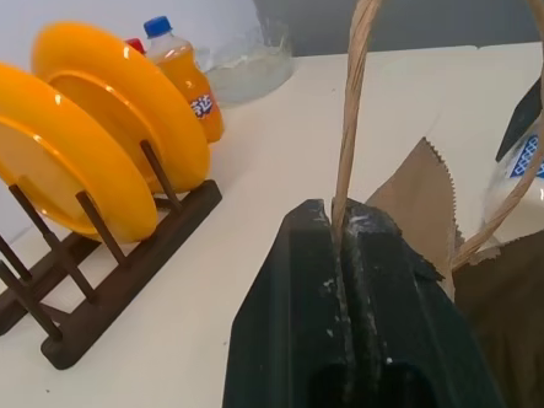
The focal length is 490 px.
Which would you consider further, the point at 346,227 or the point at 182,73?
the point at 182,73

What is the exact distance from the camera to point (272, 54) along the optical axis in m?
0.669

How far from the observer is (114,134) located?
0.422m

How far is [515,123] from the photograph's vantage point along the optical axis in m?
0.323

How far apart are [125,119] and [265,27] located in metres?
0.542

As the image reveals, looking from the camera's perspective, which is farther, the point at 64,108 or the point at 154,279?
the point at 154,279

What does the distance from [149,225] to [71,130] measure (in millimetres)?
103

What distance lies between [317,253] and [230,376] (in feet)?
0.069

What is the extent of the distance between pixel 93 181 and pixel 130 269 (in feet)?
0.300

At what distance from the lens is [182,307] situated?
0.376 m

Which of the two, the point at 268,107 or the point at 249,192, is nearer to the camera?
the point at 249,192

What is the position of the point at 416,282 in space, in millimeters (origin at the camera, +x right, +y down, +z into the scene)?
(20, 11, 67)

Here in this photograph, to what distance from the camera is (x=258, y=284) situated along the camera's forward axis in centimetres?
7.3

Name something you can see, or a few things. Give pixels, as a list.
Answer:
- tan loop handle [357, 53]

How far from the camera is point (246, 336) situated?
65 mm

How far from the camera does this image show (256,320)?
0.216 feet

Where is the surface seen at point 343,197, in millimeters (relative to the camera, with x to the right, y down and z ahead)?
(13, -1, 88)

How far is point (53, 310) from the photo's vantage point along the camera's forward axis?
0.413m
